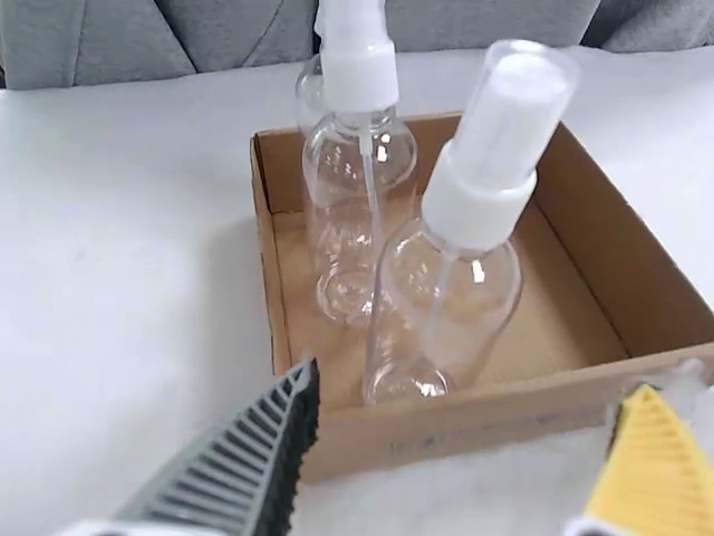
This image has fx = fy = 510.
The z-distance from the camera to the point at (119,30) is 0.304 m.
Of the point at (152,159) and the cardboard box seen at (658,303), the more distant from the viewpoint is the point at (152,159).
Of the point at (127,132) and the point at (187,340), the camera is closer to the point at (187,340).
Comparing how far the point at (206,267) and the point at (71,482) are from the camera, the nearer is the point at (71,482).
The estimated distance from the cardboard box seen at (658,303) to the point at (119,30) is 0.316 m.
